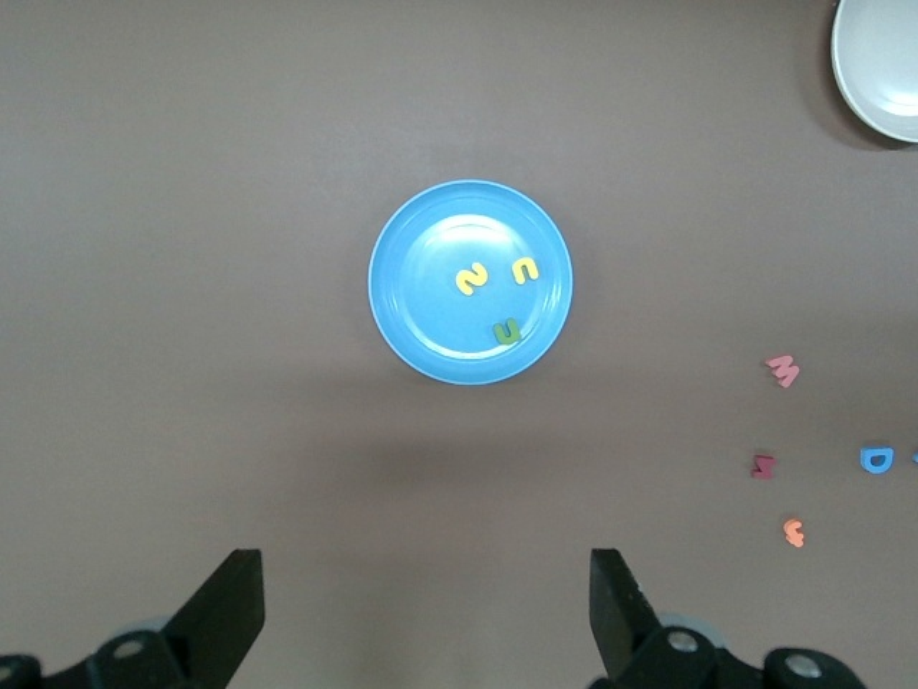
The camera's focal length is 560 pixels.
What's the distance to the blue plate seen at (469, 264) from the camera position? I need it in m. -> 0.552 meters
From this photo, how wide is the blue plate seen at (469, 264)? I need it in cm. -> 19.6 centimeters
